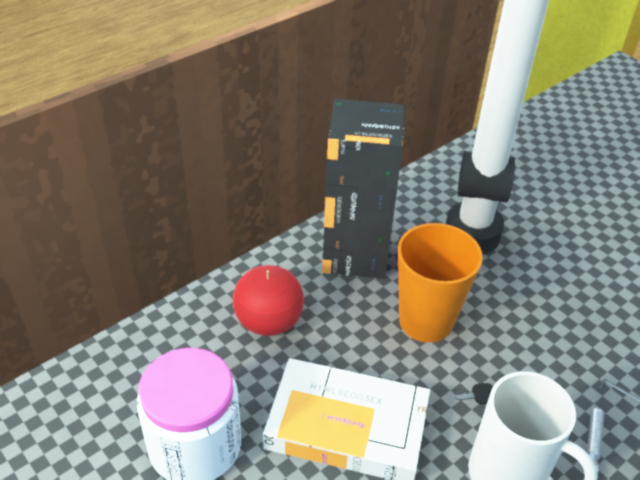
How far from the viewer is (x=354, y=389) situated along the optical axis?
76.0cm

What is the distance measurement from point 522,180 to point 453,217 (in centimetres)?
16.4

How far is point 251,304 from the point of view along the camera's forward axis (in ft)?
2.608

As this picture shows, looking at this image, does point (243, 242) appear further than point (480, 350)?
Yes

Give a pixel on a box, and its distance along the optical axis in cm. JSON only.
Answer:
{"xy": [347, 420], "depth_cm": 73.5}

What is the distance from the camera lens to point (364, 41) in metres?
1.265

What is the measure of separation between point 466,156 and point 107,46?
7.330 ft

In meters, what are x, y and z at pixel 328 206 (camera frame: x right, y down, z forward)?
(0.009, -0.036, 0.834)

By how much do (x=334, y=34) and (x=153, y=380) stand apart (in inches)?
28.13

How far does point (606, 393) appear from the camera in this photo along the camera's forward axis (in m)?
0.800

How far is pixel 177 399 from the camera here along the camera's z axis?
66.0 cm

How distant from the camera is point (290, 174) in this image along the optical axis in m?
1.336

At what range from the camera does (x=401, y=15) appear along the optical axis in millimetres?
1289

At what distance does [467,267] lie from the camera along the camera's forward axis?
814 millimetres

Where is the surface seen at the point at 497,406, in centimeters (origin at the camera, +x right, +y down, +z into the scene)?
(16.2, 15.2, 70.7)

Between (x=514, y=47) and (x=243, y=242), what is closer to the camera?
(x=514, y=47)

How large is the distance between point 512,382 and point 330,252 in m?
0.276

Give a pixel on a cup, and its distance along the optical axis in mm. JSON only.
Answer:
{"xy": [438, 261], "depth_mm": 841}

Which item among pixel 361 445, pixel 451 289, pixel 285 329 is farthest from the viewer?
pixel 285 329
